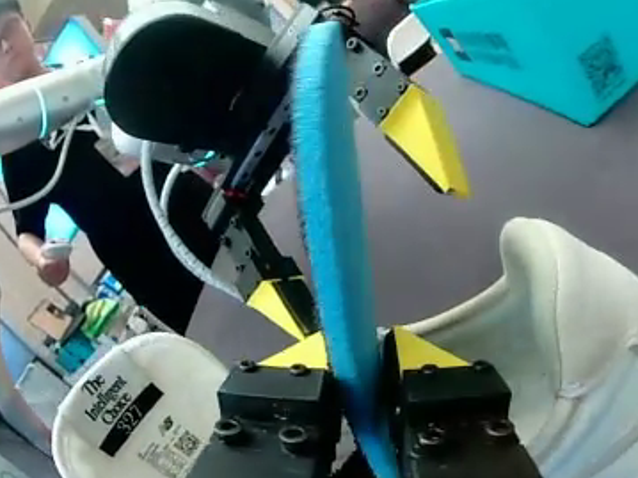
Depth estimate for pixel (x=258, y=352), please. Measure in metres. Format: JSON
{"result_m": 0.405}
Which one's nearer, pixel (x=573, y=203) or pixel (x=500, y=25)? Format: JSON
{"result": "pixel (x=573, y=203)"}
How far from the camera would you say pixel (x=626, y=308) is (metres)? Format: JSON
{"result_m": 0.070}
Work out how far pixel (x=576, y=278) is from the camera's viewpoint. Measure in metres. Format: JSON
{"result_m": 0.074}
distance pixel (x=500, y=25) and pixel (x=576, y=278)
Measure in metres. Format: JSON
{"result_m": 0.290}
Measure pixel (x=626, y=308) to pixel (x=573, y=45), straight line. Measure in metres. Format: JSON
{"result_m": 0.241}
